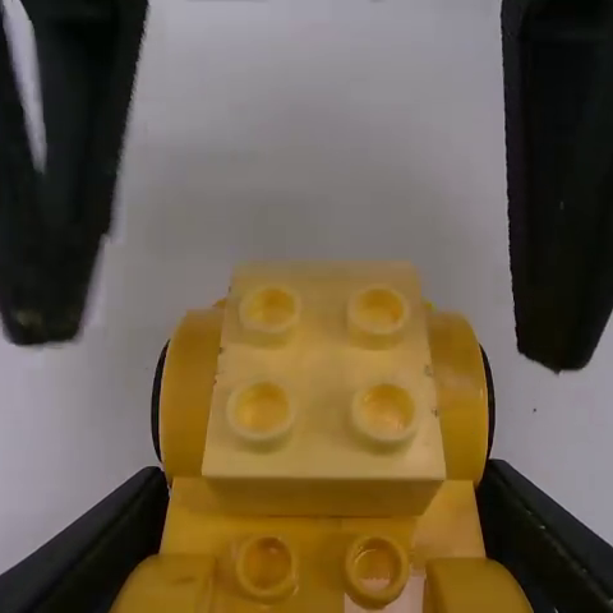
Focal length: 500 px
Can you tell me how I should move the hand, sideways, vertically and forward or back, to get to the pale yellow block near (322,402) (cm)? Roughly is fine. Left by 0 cm, then up by 3 cm, then back by 1 cm.
